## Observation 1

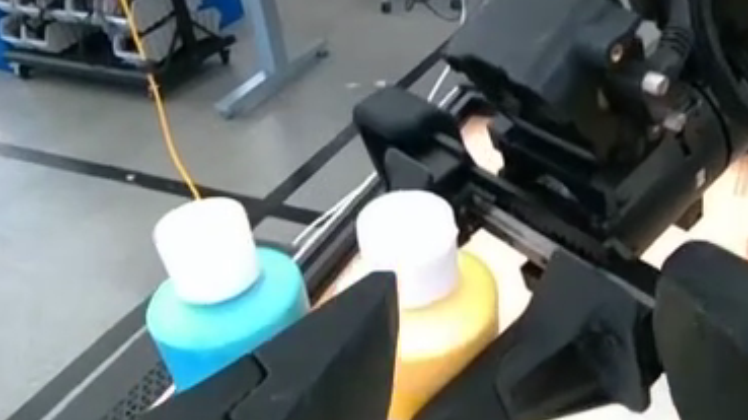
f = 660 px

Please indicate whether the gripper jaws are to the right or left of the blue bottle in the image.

right

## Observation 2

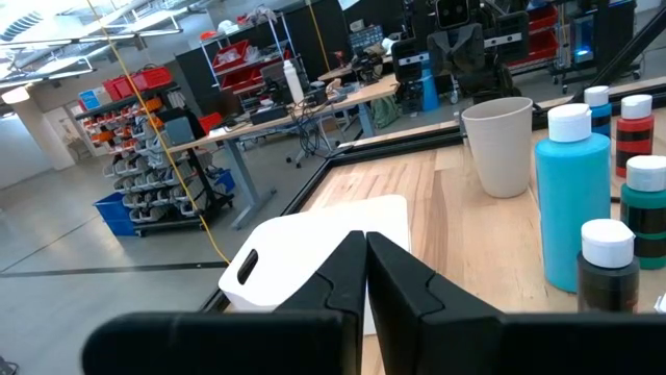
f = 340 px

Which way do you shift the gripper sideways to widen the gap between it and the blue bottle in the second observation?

left

